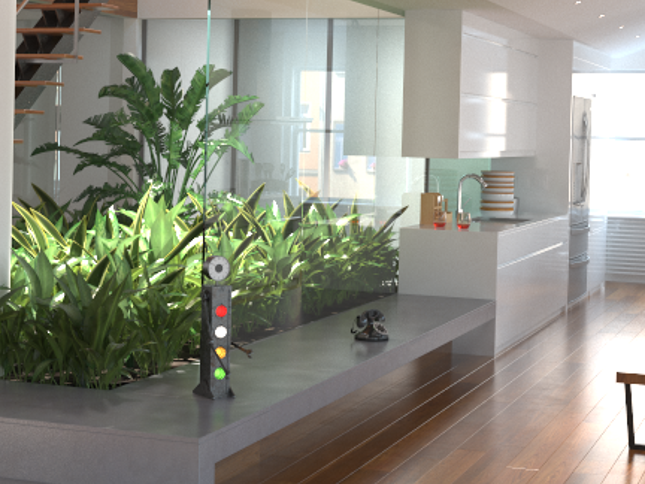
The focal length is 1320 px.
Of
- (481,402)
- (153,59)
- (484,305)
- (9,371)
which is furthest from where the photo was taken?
(153,59)

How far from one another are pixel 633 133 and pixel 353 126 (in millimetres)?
6239

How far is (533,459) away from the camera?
19.5 feet

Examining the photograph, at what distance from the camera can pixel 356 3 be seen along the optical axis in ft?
25.8

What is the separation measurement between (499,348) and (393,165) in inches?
56.2

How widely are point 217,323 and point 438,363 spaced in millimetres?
3306

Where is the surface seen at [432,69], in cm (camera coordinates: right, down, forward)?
(73, -114, 870)

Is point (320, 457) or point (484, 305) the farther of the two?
point (484, 305)

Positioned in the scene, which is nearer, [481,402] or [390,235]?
[481,402]

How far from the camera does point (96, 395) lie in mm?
5337

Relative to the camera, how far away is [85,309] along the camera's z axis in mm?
5626

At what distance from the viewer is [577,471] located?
5.75m

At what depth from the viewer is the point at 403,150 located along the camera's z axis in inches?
347

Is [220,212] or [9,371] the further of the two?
[220,212]

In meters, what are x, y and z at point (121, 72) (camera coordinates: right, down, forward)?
(-1.54, -1.30, 10.17)

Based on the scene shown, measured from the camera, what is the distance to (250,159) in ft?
21.5

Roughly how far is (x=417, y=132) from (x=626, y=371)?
314cm

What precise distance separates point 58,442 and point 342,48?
3.57 m

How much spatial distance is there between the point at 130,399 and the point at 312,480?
84 centimetres

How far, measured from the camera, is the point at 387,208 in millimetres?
8628

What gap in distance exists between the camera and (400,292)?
8.89 meters

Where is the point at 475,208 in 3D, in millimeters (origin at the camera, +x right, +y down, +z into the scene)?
(1252, -275, 10783)

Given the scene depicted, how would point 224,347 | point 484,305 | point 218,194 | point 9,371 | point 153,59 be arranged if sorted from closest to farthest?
point 224,347 → point 9,371 → point 218,194 → point 484,305 → point 153,59
